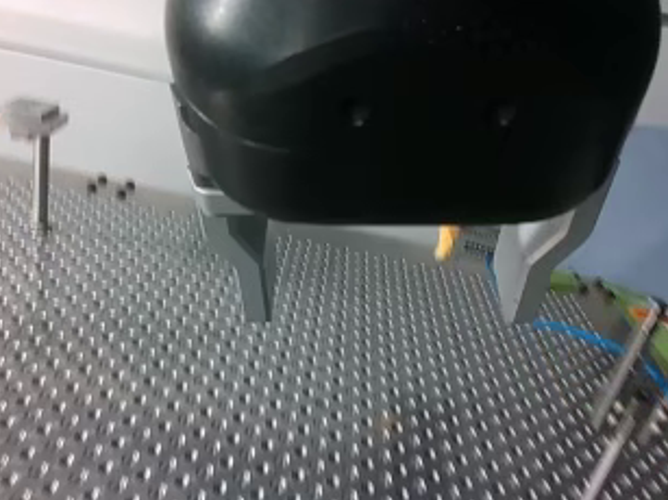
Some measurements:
Input: Give the depth of the slim metal posts located at (625, 368) relative to the camera.
A) 0.267 meters B) 0.799 meters C) 0.155 meters D) 0.462 meters
Output: A
Input: Do you think pixel (11, 185) or pixel (455, 433) is closer to the camera?
A) pixel (11, 185) B) pixel (455, 433)
Output: B
Input: does the camera sit more than 0.9 meters from pixel (190, 370)
A) Yes B) No
Output: B
Input: Pixel (386, 405) — depth?
A) 0.119 meters B) 0.443 meters C) 0.229 meters D) 0.855 meters
Output: B
Input: Depth estimate for pixel (521, 329), please.
A) 0.202 meters B) 0.347 meters C) 0.118 meters D) 0.593 meters
Output: D
Input: distance from camera to pixel (127, 142)?
A) 0.454 meters B) 0.728 meters C) 1.167 meters
Output: C
